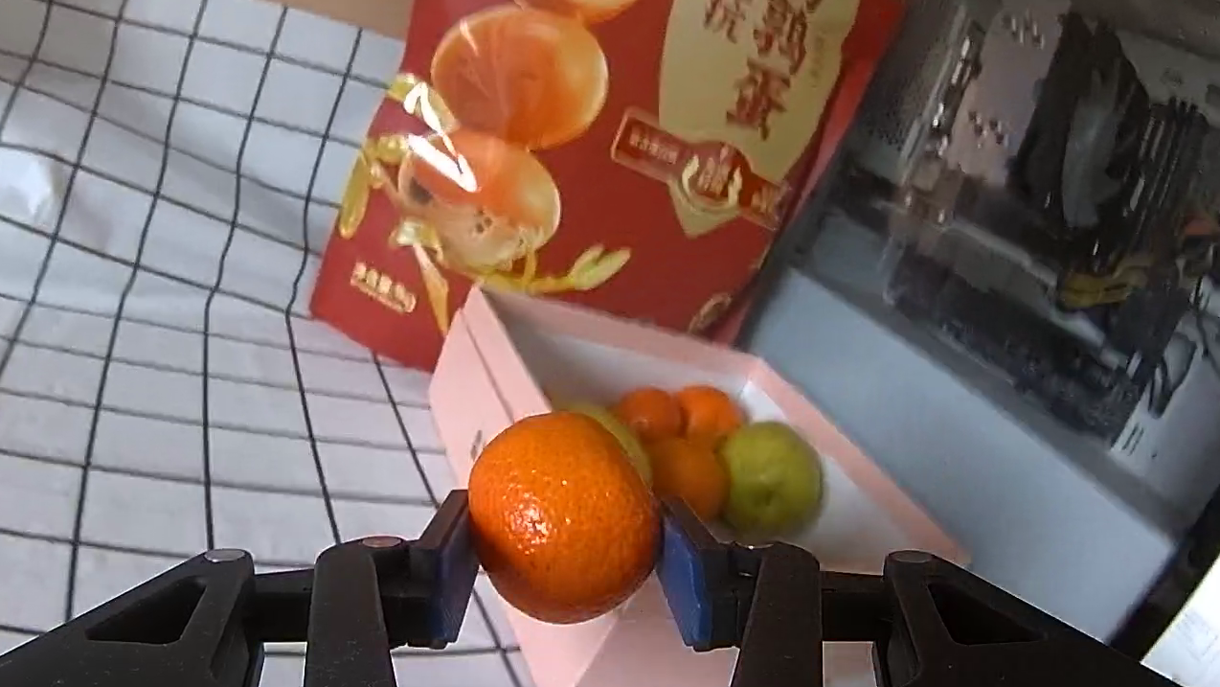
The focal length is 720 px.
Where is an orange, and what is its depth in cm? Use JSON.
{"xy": [561, 511], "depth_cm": 12.6}
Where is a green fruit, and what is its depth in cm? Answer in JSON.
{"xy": [775, 472], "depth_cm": 34.6}
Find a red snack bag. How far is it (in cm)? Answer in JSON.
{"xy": [646, 10], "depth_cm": 34.0}
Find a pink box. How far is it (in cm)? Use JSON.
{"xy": [631, 653], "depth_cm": 20.5}
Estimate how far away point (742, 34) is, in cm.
35.4
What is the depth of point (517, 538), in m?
0.126
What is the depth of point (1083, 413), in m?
0.382
